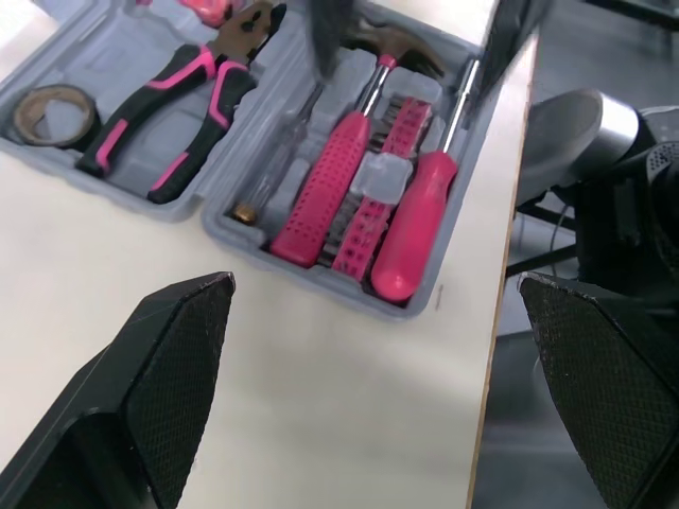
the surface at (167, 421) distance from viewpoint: 65mm
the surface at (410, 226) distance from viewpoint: 211mm
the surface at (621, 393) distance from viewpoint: 66mm
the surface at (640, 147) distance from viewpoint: 345mm
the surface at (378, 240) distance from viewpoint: 213mm
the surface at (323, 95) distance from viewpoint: 245mm
